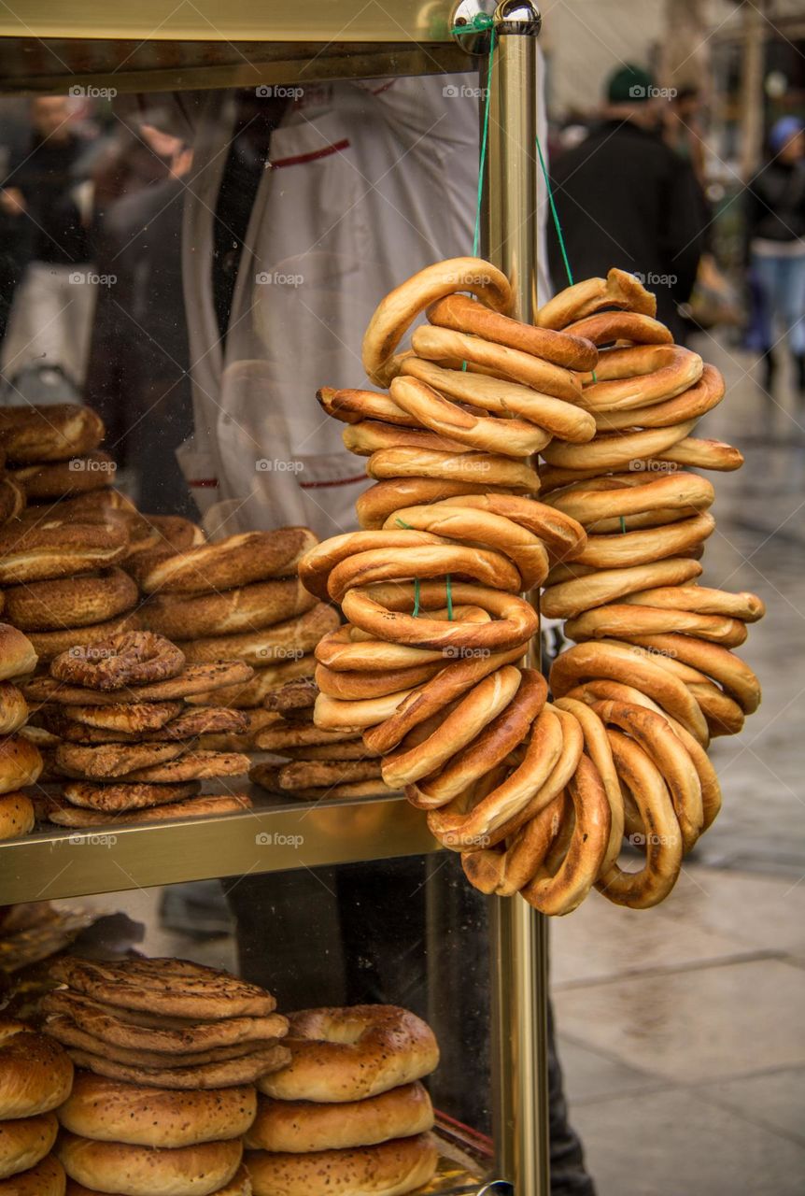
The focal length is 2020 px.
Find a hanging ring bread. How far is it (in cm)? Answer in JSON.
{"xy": [505, 398], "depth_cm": 132.5}
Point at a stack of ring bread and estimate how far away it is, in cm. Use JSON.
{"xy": [515, 546], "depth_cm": 132.1}
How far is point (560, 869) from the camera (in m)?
1.332
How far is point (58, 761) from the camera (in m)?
1.422
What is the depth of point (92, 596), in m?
1.445
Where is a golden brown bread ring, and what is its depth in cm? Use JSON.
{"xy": [148, 815], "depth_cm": 139.6}
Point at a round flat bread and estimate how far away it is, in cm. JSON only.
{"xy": [159, 1026], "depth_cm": 147.0}
